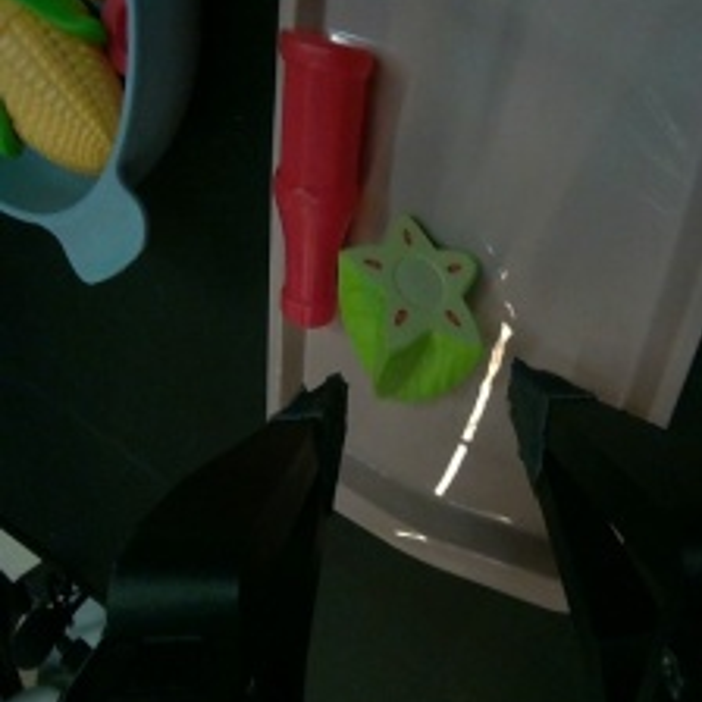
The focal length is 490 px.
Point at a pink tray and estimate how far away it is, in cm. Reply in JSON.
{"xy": [625, 217], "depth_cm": 15.3}
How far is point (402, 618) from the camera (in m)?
0.236
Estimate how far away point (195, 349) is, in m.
0.223
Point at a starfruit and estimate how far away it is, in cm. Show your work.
Pixel: (418, 305)
Edge pixels: (339, 313), (468, 305)
Apparent size = √((468 − 339)² + (313 − 305)²) = 129 px
Physical size ≈ 4.2 cm
Depth = focal length × physical size ÷ apparent size = 490 × 4.2 ÷ 129 = 16.0 cm
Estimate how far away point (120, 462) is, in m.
0.261
